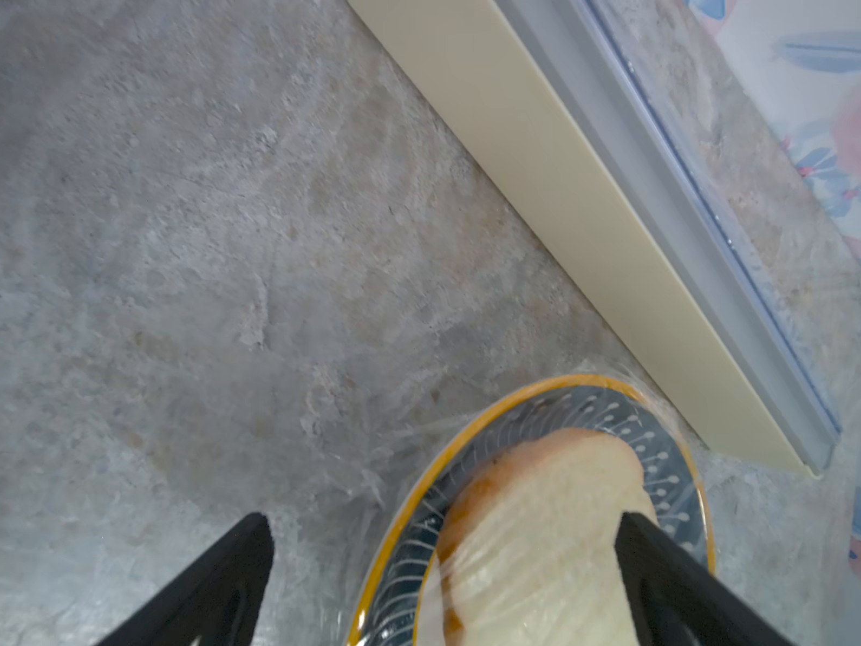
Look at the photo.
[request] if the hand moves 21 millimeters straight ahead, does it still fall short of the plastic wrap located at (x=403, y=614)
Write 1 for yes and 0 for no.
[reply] 0
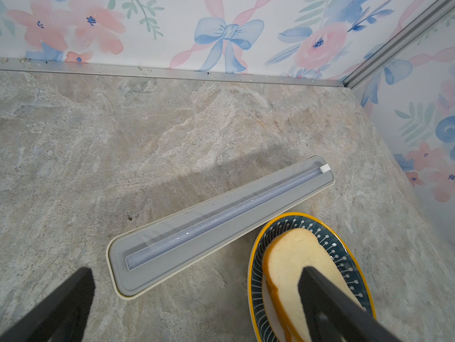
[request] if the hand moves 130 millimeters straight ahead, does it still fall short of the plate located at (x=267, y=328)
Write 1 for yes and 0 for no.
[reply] 0
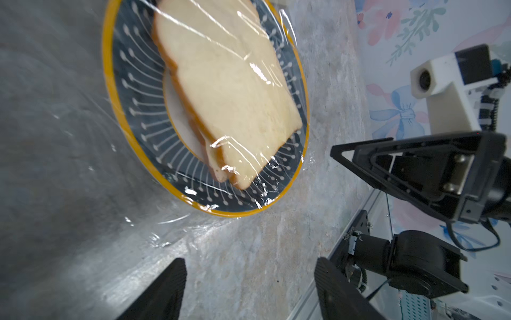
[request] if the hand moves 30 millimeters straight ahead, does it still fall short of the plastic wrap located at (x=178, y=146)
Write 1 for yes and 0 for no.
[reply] 1
